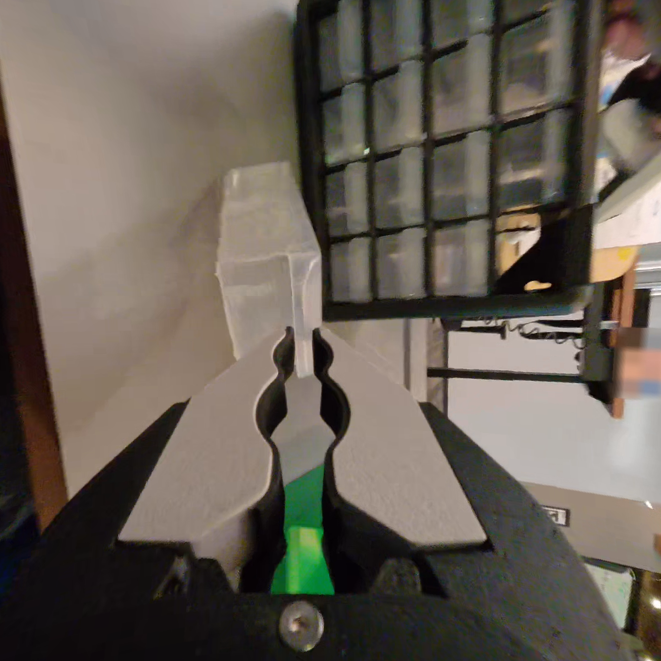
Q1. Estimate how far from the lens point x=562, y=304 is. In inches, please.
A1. 10.6 in

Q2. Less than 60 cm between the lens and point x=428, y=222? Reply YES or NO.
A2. YES

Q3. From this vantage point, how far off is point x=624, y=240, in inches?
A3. 22.6 in

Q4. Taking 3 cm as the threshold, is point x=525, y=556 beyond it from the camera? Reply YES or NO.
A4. YES

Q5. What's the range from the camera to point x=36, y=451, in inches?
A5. 6.3 in

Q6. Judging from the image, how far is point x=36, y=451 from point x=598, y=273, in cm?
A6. 67.2 cm

